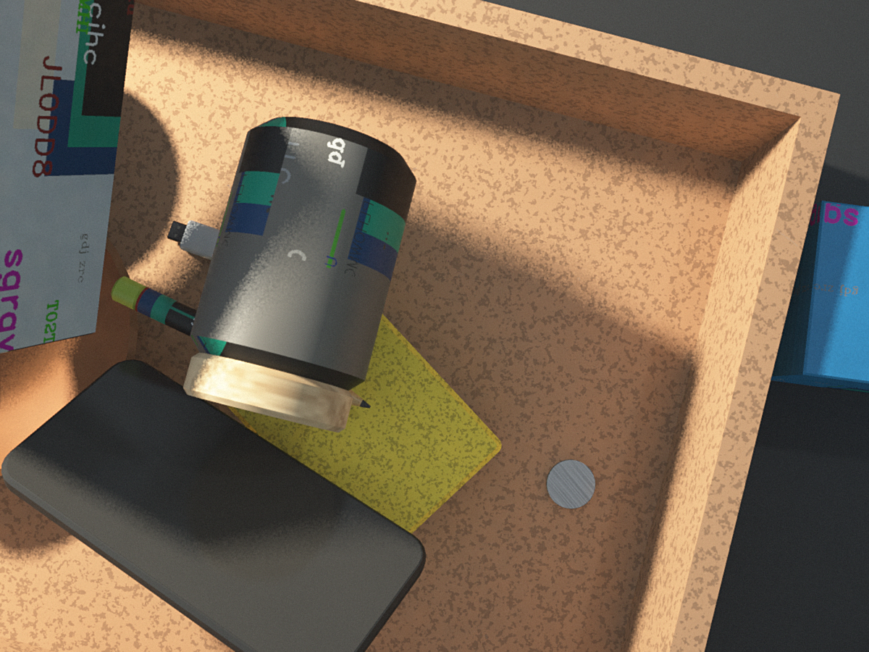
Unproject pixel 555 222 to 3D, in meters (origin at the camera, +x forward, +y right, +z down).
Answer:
(0.444, 0.052, -0.045)

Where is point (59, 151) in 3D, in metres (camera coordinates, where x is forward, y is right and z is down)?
(0.328, -0.120, -0.056)

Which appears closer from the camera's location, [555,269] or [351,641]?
[351,641]

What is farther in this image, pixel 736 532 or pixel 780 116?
pixel 736 532

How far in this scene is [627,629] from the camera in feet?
1.40

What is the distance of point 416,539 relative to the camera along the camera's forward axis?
379 mm

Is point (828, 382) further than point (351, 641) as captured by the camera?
Yes

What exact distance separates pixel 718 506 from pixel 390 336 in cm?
14.0

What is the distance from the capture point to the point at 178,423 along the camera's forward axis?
0.40 metres

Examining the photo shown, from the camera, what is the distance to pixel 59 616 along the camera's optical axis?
0.43 m

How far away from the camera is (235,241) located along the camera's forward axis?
1.129 feet

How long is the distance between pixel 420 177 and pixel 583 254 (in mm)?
78

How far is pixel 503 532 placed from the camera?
1.426 feet

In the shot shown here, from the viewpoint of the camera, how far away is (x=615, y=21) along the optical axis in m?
0.45

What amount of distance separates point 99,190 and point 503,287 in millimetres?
173

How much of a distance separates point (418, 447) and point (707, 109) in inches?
6.77

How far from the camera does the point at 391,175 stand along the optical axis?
0.35 m

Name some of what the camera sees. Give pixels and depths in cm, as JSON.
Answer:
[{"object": "coin", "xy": [571, 484], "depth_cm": 43.4}, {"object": "plug", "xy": [195, 237], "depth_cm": 43.5}]
